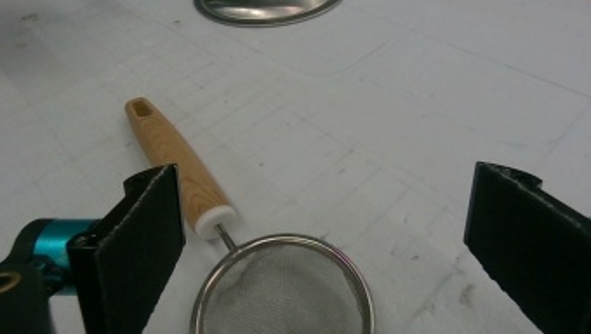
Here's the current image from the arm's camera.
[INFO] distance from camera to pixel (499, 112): 22.9 cm
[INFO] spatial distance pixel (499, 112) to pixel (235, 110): 16.2 cm
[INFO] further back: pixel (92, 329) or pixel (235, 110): Pixel (235, 110)
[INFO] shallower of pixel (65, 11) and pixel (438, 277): Pixel (438, 277)
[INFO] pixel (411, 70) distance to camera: 26.4 cm
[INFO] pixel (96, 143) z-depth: 23.2 cm
